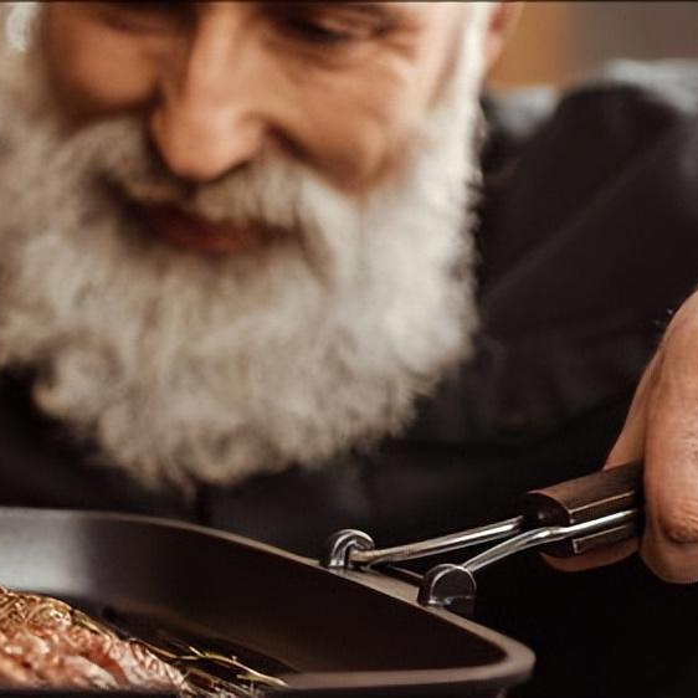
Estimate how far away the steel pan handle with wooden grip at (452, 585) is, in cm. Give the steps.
Opposite edges: (323, 566), (642, 491)
Actual span ≈ 9.6 cm
Apparent span = √((642 - 323)² + (566 - 491)²) = 328 px
Focal length ≈ 2720 px
Depth = focal length · actual span / apparent span = 2720 · 9.6 / 328 = 79.6 cm
